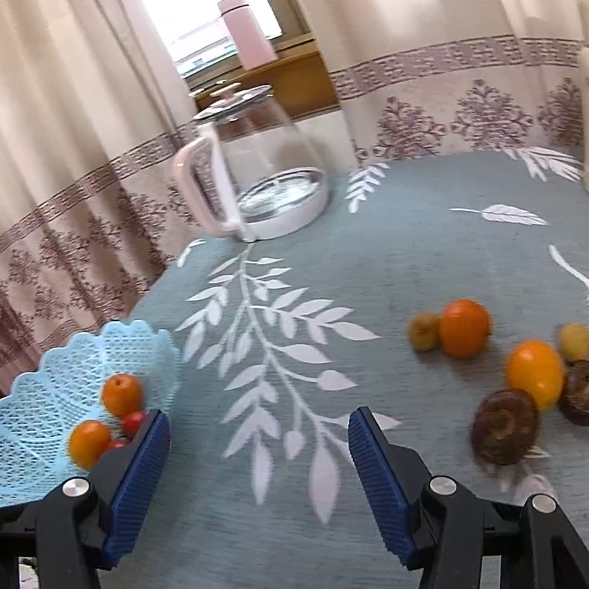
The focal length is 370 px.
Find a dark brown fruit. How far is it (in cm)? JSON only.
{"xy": [504, 431], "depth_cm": 15.3}
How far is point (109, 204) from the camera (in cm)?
73.4
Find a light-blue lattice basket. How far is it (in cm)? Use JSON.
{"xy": [23, 461], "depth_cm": 26.9}
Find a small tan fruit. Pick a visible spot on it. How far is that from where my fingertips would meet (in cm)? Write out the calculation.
Where the fingertips would meet: at (262, 421), depth ≈ 12.9 cm
Small tan fruit: at (425, 327), depth ≈ 23.3 cm
Ahead = object depth - fingertip depth = 23.3 - 12.9 = 10.4 cm
Right of the fingertips ≈ 11.3 cm
Down from the fingertips ≈ -3.2 cm
Straight-line distance = √(ahead² + right² + down²) = √(10.4² + 11.3² + (-3.2)²) = 15.7 cm
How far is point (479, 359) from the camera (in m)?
0.217
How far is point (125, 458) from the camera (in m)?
0.089
